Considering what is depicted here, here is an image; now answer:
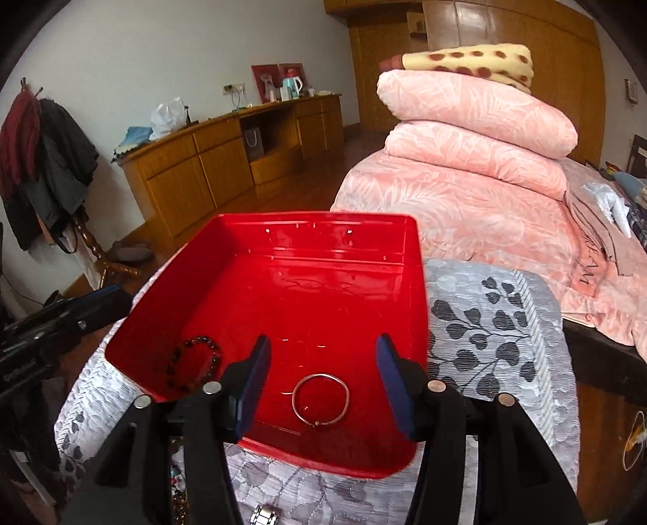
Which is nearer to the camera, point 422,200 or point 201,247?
point 201,247

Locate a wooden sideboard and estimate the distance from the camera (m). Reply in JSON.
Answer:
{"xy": [227, 162], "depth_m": 1.464}

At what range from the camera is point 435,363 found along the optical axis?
0.610 feet

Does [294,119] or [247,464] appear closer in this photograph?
[247,464]

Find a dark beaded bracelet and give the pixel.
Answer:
[198, 360]

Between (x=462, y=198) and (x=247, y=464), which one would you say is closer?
(x=247, y=464)

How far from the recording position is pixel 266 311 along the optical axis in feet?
0.831

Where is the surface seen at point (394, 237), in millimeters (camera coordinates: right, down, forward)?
(76, -41, 256)

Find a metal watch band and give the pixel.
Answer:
(265,515)

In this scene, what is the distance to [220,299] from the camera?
0.277 m

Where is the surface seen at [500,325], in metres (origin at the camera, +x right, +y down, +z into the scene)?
(0.175, 0.050, 0.197)

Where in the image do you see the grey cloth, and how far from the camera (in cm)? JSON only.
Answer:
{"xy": [485, 307], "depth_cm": 21.6}

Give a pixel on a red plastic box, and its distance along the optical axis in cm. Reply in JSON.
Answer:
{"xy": [324, 291], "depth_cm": 26.6}

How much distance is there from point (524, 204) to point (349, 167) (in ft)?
5.407

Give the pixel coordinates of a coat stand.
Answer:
(45, 162)

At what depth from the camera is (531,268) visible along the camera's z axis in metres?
0.436

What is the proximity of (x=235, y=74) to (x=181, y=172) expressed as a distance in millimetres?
1238

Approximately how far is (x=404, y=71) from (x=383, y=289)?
731 mm

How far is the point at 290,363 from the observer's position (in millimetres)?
205

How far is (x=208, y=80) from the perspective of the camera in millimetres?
1410

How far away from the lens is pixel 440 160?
636mm

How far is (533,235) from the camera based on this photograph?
0.416 m

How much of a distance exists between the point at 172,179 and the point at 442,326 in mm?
1529
